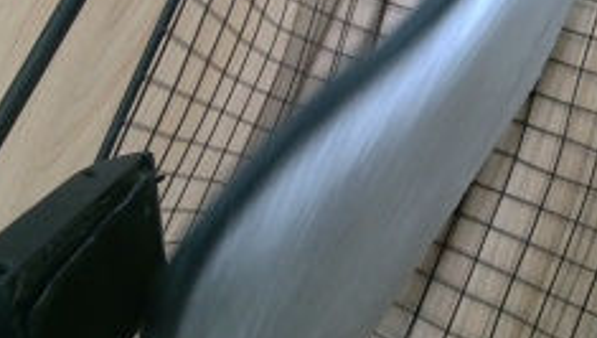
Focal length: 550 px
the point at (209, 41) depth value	0.229 m
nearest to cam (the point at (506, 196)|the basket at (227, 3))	the point at (506, 196)
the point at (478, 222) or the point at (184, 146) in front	the point at (478, 222)
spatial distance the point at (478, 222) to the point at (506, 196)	0.013 m
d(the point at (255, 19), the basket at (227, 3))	0.014 m
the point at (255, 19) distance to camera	0.224 m
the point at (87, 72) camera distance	0.246 m
